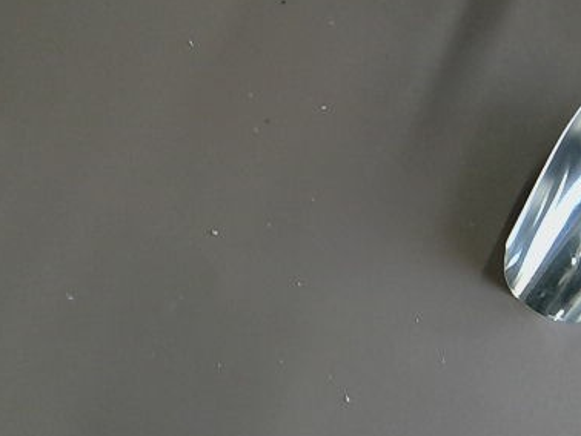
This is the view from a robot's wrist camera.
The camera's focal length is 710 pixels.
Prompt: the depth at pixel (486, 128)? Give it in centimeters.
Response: 41.6 centimeters

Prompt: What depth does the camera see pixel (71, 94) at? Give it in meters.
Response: 0.417 meters

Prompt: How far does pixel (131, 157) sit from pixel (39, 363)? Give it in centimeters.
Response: 12.3 centimeters

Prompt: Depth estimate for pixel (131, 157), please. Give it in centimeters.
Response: 41.1 centimeters

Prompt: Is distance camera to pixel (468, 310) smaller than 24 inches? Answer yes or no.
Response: yes

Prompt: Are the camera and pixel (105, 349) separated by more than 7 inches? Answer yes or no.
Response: yes

